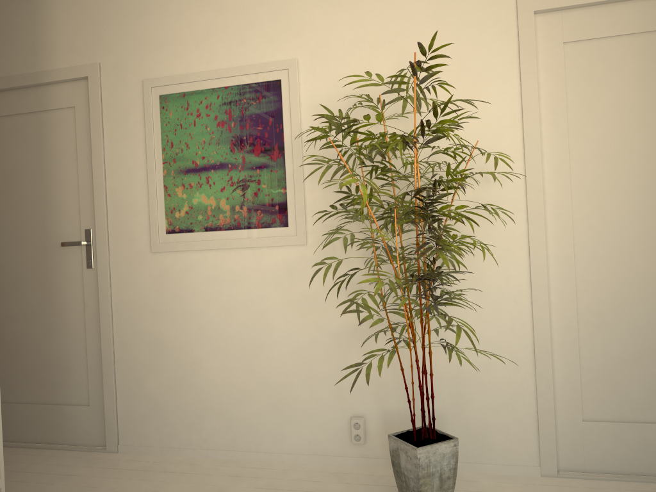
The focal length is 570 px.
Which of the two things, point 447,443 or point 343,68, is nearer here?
point 447,443

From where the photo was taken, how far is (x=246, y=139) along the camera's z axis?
2736 mm

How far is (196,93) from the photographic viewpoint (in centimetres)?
280

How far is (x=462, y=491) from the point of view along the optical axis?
2.31 m

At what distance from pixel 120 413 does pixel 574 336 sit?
225 cm

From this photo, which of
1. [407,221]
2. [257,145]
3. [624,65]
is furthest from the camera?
[257,145]

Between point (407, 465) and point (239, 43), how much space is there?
80.2 inches

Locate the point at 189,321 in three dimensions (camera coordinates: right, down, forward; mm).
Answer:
(-690, 400, 2839)

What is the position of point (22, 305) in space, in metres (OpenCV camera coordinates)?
(-1.69, 0.35, 3.15)

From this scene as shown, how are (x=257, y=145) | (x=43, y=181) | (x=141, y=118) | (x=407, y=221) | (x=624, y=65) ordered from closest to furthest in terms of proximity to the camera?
(x=407, y=221) → (x=624, y=65) → (x=257, y=145) → (x=141, y=118) → (x=43, y=181)

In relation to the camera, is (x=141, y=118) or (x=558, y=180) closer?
(x=558, y=180)

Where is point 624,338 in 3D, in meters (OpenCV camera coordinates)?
(1.23, 0.40, 2.36)

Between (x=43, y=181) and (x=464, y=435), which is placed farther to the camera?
(x=43, y=181)

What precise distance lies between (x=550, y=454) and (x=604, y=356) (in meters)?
0.47

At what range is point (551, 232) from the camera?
2421 millimetres

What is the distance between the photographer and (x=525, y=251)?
242 centimetres

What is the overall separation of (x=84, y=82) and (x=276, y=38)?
1098 mm

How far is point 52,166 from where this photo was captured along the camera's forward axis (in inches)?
121

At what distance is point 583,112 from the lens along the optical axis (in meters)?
2.39

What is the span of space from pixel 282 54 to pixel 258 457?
6.36ft

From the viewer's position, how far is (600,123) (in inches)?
93.5

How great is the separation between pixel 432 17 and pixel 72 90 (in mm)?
1907

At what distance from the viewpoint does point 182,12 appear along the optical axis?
283cm
